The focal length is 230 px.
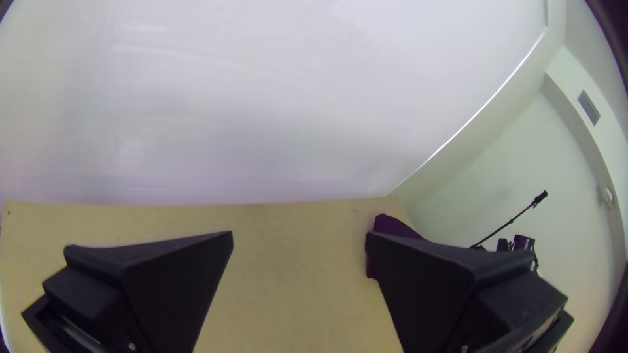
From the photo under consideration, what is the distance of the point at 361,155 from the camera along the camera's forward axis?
730 millimetres

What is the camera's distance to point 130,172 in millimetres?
413

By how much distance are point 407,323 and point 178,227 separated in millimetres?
391

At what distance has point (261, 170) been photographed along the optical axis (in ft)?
1.97

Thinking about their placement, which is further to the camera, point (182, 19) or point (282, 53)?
point (282, 53)

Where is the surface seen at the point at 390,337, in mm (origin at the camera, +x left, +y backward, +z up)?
(-227, -424, -388)

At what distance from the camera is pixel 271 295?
37.4 centimetres

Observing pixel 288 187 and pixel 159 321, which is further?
pixel 288 187

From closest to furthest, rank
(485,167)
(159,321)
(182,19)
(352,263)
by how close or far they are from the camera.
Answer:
(159,321), (182,19), (352,263), (485,167)

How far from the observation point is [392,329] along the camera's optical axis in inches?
17.47

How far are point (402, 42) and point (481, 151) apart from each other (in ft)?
5.03

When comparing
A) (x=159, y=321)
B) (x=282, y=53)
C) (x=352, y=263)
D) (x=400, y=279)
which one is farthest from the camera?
(x=352, y=263)

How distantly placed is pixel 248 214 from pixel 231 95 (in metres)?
0.24

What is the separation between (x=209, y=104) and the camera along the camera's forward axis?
378 mm

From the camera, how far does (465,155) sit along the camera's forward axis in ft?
3.95

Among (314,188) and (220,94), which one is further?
(314,188)

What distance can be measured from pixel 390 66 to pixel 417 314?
0.53 metres

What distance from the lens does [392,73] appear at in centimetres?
47.0

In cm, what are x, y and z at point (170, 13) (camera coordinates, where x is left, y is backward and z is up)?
(18.1, -21.4, 23.7)

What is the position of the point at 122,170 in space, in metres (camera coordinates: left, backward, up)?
(0.395, -0.396, 0.024)

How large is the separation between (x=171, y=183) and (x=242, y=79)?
315 mm

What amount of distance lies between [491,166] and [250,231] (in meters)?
1.94

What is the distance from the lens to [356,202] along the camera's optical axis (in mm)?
683
